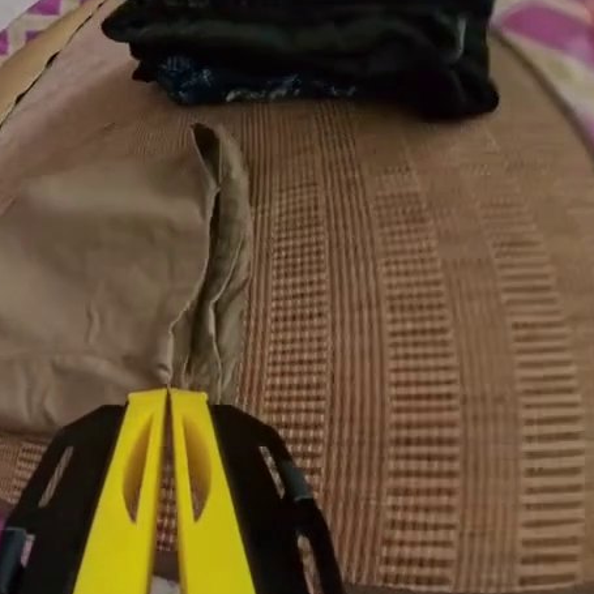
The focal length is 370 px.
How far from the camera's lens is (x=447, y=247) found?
259 mm

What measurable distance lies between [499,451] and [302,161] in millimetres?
266

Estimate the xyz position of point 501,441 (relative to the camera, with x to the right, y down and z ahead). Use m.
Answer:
(0.120, 0.070, 0.190)

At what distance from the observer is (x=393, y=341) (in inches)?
9.17

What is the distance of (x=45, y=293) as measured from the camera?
33.7 centimetres

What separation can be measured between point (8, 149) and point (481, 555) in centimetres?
93.6

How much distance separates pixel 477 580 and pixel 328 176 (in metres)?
0.294

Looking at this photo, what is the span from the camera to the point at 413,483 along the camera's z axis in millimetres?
188

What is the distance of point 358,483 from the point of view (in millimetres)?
193

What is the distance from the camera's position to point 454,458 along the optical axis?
190 millimetres

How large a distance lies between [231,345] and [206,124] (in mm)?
275

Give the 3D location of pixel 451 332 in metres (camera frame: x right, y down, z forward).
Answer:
(0.096, 0.017, 0.229)

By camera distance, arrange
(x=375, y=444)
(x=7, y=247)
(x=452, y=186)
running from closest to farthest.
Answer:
1. (x=375, y=444)
2. (x=452, y=186)
3. (x=7, y=247)

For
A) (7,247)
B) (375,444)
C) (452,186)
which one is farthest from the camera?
(7,247)

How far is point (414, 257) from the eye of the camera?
0.852 ft

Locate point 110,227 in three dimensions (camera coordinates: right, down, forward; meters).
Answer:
(-0.181, -0.077, 0.346)

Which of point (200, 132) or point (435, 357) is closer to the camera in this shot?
point (435, 357)

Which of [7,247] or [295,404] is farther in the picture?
[7,247]

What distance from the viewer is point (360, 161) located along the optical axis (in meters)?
0.317

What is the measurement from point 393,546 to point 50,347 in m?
0.331

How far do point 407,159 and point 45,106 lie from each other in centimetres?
77.0

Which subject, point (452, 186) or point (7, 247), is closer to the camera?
point (452, 186)

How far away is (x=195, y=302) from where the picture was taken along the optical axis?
0.277 m
